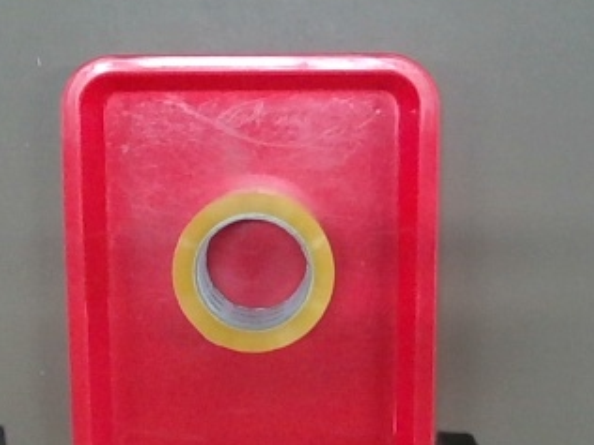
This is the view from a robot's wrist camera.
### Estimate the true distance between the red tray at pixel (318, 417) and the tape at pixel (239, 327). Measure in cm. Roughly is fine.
approx. 12 cm

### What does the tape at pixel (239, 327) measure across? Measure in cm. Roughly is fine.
approx. 11 cm

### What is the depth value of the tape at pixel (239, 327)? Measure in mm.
approx. 503 mm

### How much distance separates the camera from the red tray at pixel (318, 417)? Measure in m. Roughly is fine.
approx. 0.56 m

